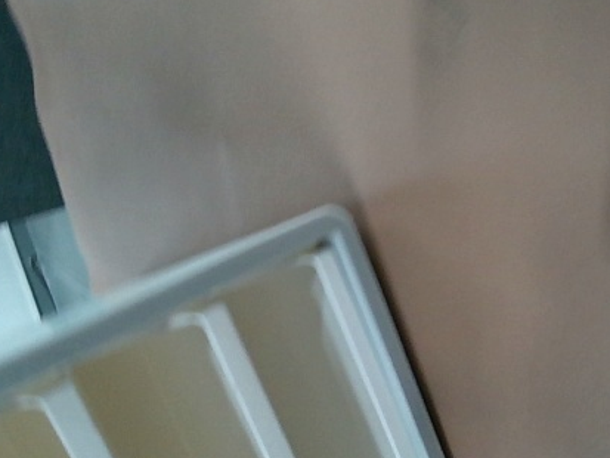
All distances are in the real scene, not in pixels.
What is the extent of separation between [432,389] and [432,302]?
0.178 ft

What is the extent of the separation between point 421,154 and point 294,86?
0.087 meters

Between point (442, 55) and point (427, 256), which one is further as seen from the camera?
point (427, 256)

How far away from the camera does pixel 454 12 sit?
22.2 centimetres

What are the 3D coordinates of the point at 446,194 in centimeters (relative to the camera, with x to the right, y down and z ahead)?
(6.3, -1.5, 25.0)

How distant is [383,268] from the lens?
29.7cm

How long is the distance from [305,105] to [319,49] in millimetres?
32

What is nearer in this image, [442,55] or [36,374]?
[36,374]

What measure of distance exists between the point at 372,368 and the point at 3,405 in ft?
0.545

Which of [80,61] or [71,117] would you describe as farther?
[71,117]

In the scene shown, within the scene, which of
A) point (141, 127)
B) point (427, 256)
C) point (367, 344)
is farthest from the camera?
point (141, 127)

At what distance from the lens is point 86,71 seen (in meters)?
0.501

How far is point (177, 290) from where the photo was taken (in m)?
0.240

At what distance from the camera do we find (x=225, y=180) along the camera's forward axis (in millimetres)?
389

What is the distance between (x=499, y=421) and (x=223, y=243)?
0.232 metres

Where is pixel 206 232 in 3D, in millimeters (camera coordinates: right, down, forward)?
(-72, 4, 433)

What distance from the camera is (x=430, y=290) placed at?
27.6 centimetres

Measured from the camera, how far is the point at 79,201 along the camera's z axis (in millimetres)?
627

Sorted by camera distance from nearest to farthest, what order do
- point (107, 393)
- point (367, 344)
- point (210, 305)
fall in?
point (107, 393) → point (210, 305) → point (367, 344)

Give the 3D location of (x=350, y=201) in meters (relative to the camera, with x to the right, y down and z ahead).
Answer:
(0.024, -0.014, 0.301)

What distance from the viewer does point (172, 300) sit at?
0.237 metres

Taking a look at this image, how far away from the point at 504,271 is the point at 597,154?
0.213ft

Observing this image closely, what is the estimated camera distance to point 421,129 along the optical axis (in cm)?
25.1
